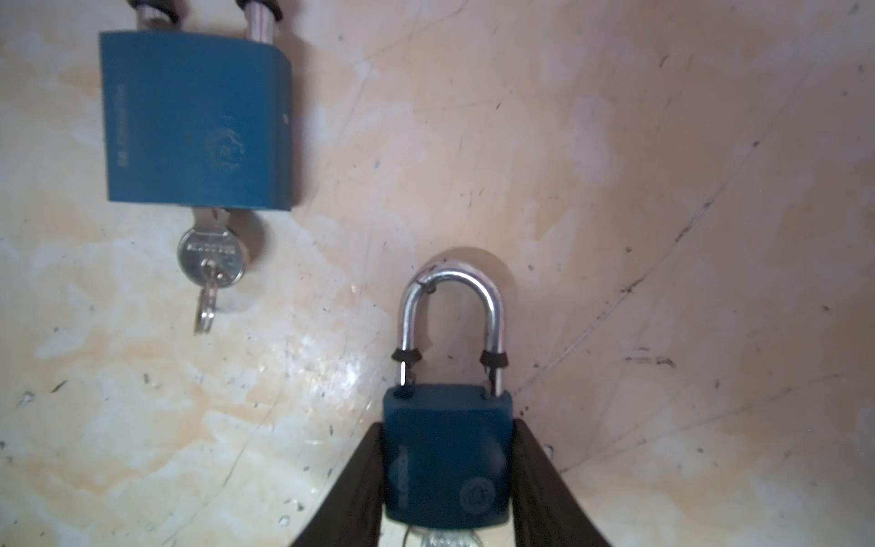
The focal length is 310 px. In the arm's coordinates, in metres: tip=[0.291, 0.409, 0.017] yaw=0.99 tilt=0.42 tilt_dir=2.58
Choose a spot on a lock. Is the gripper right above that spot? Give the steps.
Lock: at (448, 424)
Where the gripper would land: (440, 442)
Offset right in the picture ≈ 0.003 m
Offset up in the picture ≈ 0.012 m
Picture right, in the arm's axes = (cos(yaw), sin(yaw)) = (cos(0.99), sin(0.99)) = (0.549, 0.836)
Picture up, in the arm's axes = (-sin(yaw), cos(yaw)) = (-0.836, 0.549)
Move = offset right · picture right + offset up · picture up = 0.003 · (0.549, 0.836) + 0.012 · (-0.836, 0.549) = (-0.008, 0.009) m
Target = tip + move = (0.291, 0.409) + (-0.008, 0.009) = (0.283, 0.418) m
Length of the move = √((-0.008)² + 0.009²) = 0.012 m
Lined up (within 0.02 m)? 0.012 < 0.02, so yes
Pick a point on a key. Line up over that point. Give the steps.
Key: at (211, 253)
Where the gripper would land: (440, 442)
Offset right in the picture ≈ -0.065 m
Offset up in the picture ≈ 0.055 m
Picture right, in the arm's axes = (cos(yaw), sin(yaw)) = (cos(0.99), sin(0.99)) = (0.549, 0.836)
Picture up, in the arm's axes = (-sin(yaw), cos(yaw)) = (-0.836, 0.549)
Move = offset right · picture right + offset up · picture up = -0.065 · (0.549, 0.836) + 0.055 · (-0.836, 0.549) = (-0.082, -0.024) m
Target = tip + move = (0.291, 0.409) + (-0.082, -0.024) = (0.209, 0.385) m
Length of the move = √((-0.082)² + (-0.024)²) = 0.085 m
Lined up to begin with (within 0.02 m)? 0.085 ≥ 0.02, so no
